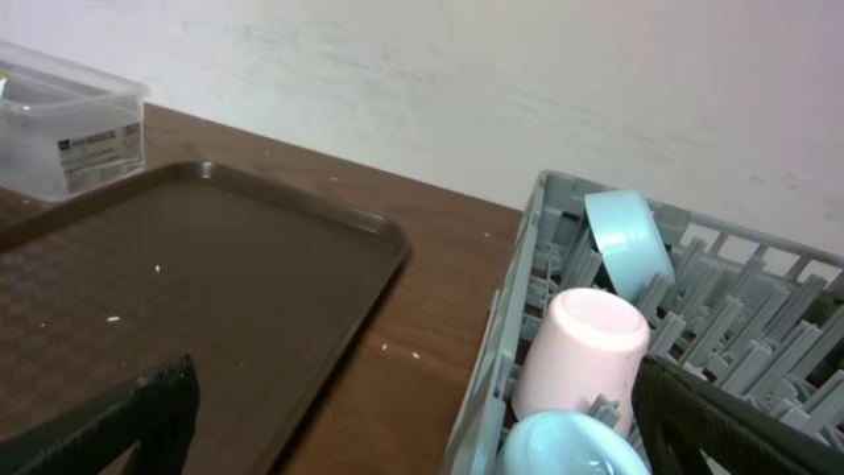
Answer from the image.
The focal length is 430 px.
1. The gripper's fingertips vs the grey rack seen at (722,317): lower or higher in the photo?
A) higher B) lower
B)
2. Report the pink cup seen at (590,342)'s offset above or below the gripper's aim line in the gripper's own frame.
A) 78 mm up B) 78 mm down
B)
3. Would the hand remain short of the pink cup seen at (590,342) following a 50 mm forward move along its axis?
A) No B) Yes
B)
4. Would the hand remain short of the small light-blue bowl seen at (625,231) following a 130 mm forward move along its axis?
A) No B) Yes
B)
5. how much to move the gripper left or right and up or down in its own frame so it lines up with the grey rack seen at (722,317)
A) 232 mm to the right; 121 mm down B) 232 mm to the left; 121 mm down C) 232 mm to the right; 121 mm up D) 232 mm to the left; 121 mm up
A)
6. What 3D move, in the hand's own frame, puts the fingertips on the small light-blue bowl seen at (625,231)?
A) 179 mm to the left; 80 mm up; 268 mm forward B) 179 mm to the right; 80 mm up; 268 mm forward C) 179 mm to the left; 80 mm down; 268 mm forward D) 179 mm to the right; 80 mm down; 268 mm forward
D)
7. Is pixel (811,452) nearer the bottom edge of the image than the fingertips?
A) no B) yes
B)
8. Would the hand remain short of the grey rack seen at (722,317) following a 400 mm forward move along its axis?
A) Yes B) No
B)
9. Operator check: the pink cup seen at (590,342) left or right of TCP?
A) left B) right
B)
